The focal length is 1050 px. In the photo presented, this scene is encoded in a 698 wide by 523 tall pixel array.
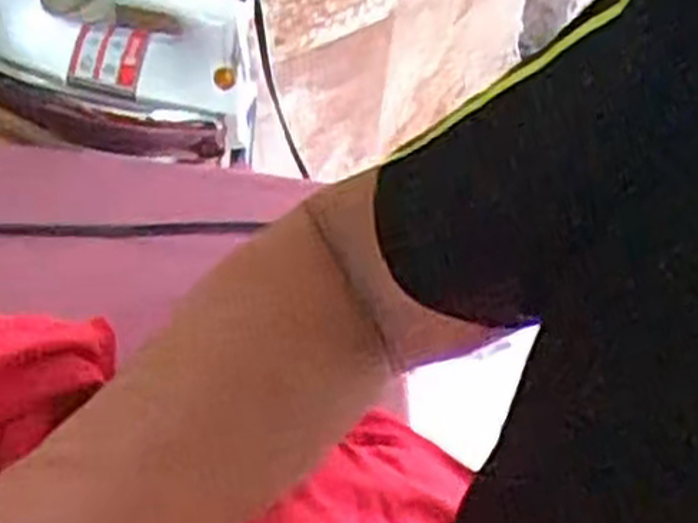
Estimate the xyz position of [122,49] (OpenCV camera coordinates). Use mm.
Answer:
(-157, -147, 713)

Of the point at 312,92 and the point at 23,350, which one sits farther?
the point at 312,92

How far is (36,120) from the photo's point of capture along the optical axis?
69.9 cm

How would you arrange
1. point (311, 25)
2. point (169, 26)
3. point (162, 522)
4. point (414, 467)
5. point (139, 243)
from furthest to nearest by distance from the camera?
1. point (311, 25)
2. point (169, 26)
3. point (139, 243)
4. point (414, 467)
5. point (162, 522)

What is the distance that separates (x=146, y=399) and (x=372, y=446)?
0.14 m

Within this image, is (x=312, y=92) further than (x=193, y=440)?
Yes

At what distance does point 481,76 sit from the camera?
3.734 ft

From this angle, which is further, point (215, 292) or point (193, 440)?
point (215, 292)

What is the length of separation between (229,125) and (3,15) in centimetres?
17.0

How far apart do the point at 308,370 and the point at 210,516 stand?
6.1 centimetres

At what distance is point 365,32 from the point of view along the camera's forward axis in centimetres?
95.9

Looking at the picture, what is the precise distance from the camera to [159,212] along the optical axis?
64.6 centimetres

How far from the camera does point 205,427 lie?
1.064 feet

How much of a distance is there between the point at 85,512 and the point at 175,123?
0.47m

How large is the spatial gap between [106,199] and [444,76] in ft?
1.69

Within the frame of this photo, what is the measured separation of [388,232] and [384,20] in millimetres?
641

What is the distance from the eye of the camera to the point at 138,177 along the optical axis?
0.68 meters

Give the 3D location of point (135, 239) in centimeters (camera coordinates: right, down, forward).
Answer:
(-12.9, -1.3, 62.5)

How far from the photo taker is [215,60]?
715mm

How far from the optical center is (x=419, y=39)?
1025mm

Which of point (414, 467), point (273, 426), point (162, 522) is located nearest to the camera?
point (162, 522)

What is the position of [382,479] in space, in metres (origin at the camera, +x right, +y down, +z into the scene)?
(0.013, 0.085, 0.412)

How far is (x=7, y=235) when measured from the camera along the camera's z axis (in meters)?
0.60
